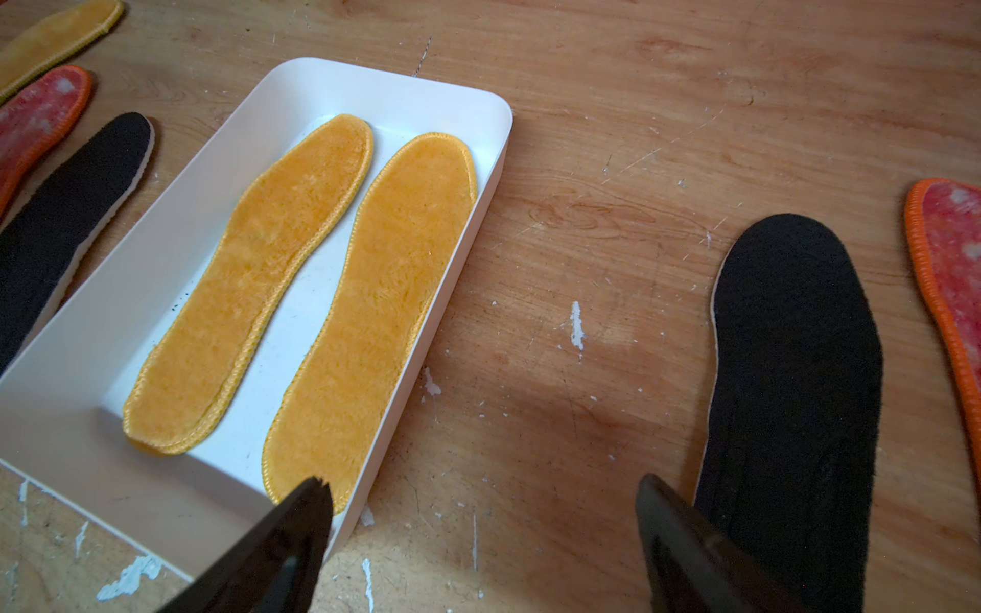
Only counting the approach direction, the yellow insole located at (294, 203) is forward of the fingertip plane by 0.176 m.
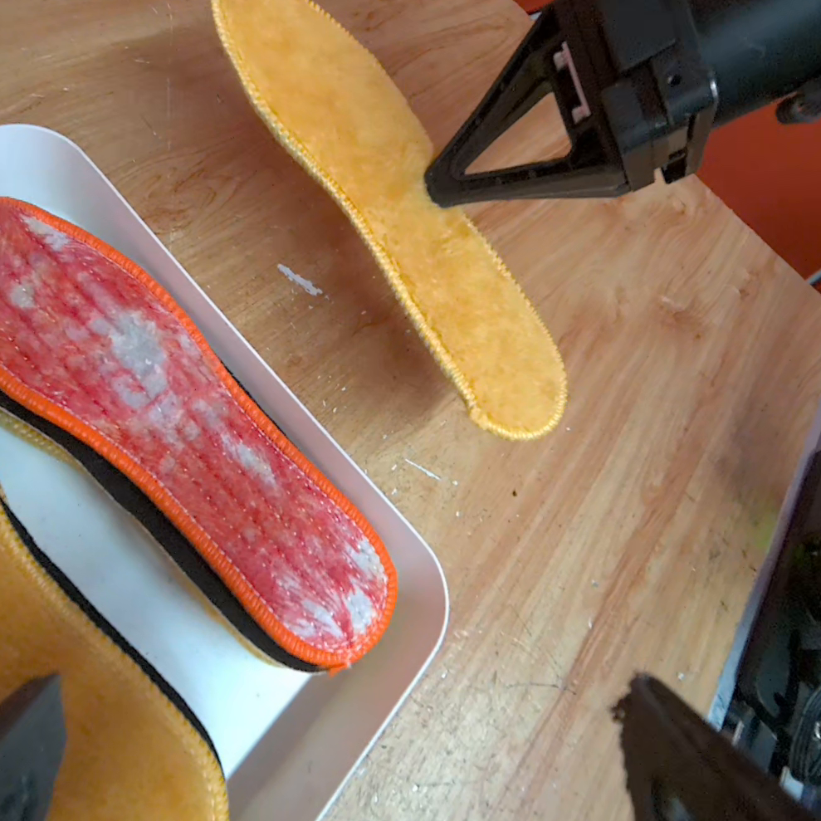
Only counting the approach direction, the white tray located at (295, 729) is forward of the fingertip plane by 0.073 m.
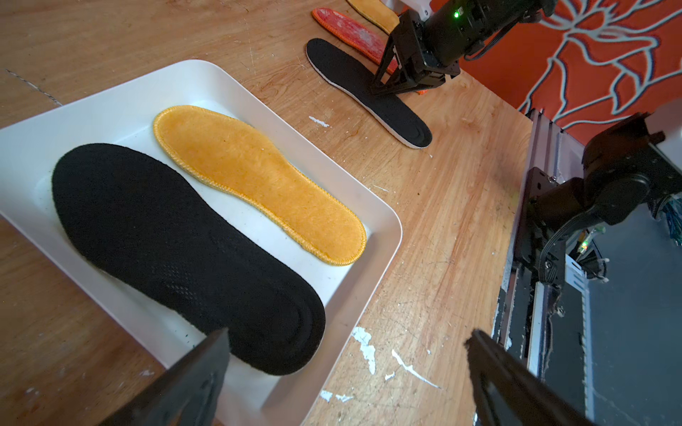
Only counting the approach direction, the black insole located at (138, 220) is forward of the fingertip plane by 0.091 m.
